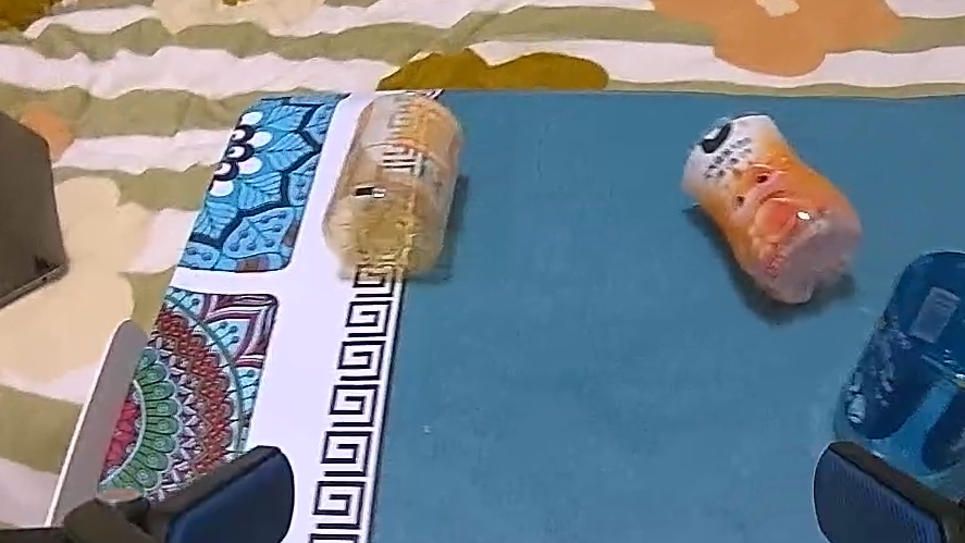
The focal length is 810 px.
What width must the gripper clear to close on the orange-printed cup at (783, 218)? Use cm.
5

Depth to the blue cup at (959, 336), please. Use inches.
12

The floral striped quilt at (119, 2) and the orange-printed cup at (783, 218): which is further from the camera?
floral striped quilt

